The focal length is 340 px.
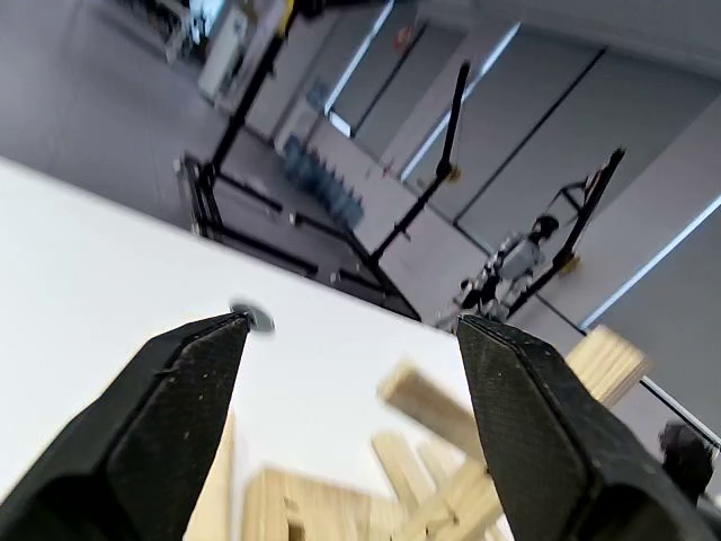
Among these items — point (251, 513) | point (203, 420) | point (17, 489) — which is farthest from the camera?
point (251, 513)

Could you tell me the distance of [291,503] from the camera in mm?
227

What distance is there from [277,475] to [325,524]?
0.148 ft

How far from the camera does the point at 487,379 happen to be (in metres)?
0.083

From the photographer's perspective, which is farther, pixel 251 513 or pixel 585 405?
pixel 251 513

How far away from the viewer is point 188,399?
0.224ft

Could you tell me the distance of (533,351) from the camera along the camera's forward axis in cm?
6.7

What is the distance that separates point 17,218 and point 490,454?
1.316ft

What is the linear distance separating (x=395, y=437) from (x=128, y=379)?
13.22 inches

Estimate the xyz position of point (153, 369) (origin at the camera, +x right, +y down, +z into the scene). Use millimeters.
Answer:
(-37, 13, 61)

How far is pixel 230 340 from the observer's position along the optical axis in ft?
0.295

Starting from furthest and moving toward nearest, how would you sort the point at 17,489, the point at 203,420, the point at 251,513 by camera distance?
the point at 251,513, the point at 203,420, the point at 17,489

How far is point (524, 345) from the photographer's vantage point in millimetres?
70

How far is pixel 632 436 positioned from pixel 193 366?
80 mm

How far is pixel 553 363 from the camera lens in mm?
64

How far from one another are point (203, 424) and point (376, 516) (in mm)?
233

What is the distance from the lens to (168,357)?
0.210 feet

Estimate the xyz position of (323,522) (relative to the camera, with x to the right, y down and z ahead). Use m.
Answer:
(-0.024, 0.152, 0.229)

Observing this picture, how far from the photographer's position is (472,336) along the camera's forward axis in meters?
0.092

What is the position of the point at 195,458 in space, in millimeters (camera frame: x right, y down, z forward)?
(-36, 36, 75)

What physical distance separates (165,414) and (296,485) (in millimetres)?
209

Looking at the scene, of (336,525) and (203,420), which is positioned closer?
(203,420)
